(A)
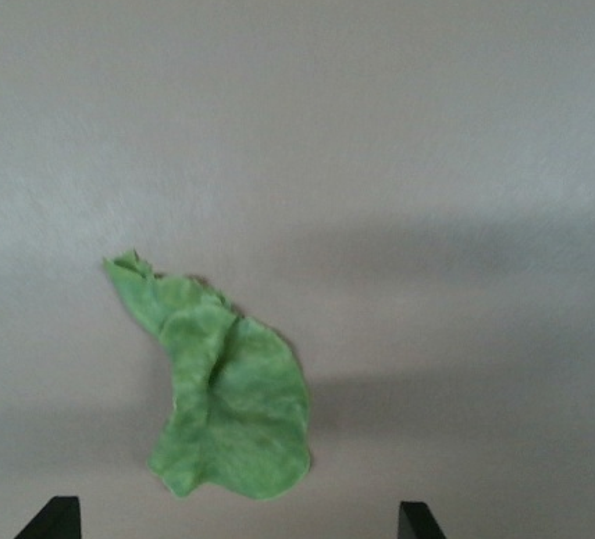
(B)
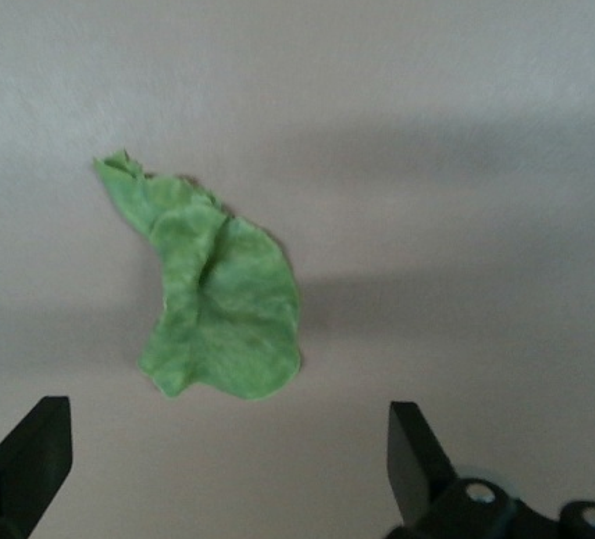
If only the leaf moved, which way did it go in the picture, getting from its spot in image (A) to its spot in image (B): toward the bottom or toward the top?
toward the top
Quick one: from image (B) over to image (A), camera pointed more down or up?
up
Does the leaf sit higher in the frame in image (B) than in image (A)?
yes
